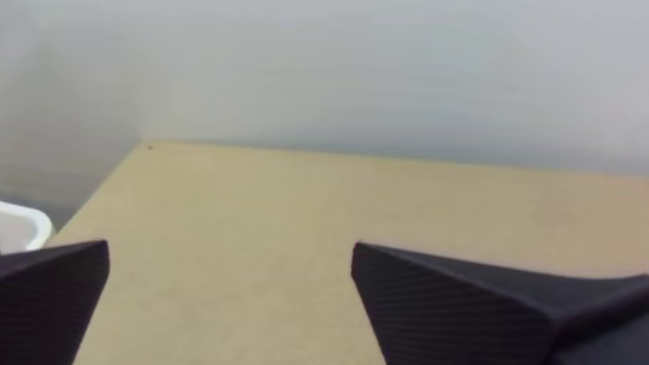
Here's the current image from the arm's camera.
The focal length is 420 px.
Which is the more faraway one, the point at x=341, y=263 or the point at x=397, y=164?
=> the point at x=397, y=164
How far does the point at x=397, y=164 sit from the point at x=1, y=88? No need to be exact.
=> roughly 66 cm
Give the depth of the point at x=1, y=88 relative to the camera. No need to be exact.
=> roughly 54 cm
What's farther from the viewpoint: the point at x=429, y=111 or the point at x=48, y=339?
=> the point at x=429, y=111
